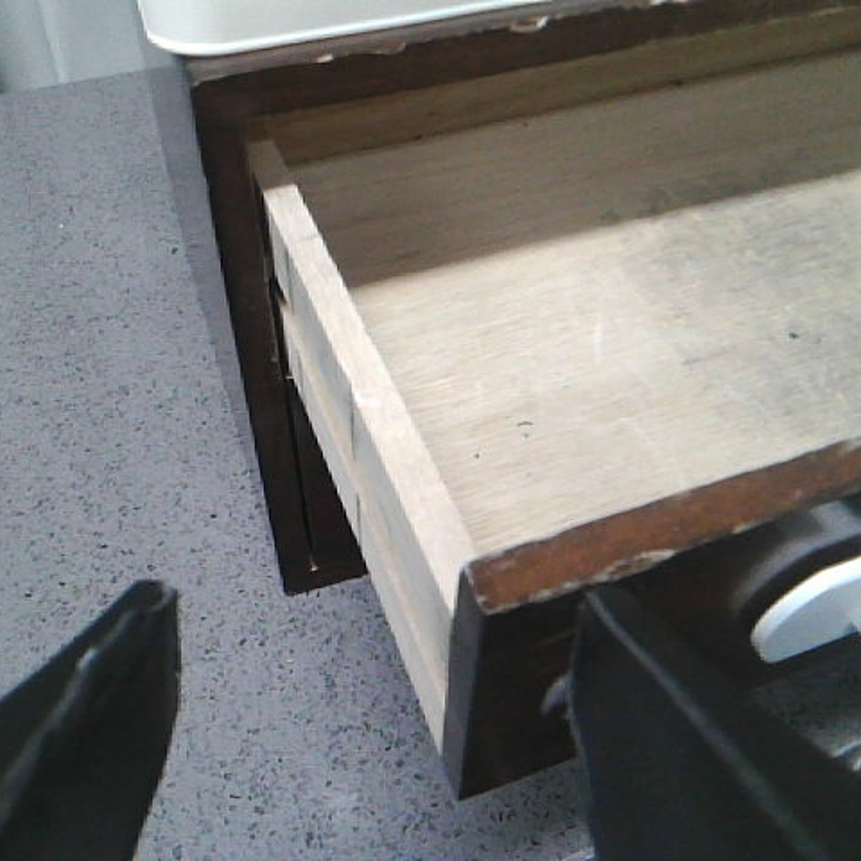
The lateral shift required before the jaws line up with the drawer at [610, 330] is 2.9 in to the right.
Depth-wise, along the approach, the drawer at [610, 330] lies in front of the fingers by 6.4 in.
